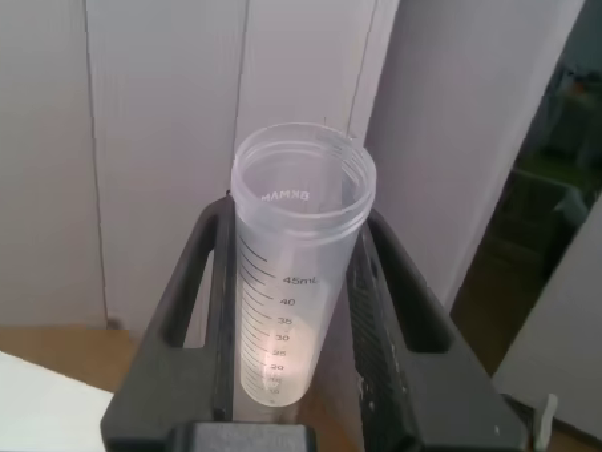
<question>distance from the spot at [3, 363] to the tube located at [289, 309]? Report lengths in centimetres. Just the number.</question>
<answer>45.9</answer>
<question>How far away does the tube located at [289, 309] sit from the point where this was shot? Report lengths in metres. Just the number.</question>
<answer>0.119</answer>
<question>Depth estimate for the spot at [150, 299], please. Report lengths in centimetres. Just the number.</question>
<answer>134.3</answer>
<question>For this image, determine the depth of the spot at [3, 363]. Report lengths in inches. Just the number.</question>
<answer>16.8</answer>
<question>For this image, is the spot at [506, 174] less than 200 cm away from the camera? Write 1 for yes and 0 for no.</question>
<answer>1</answer>
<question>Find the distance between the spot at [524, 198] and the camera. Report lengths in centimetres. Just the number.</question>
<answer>235.4</answer>
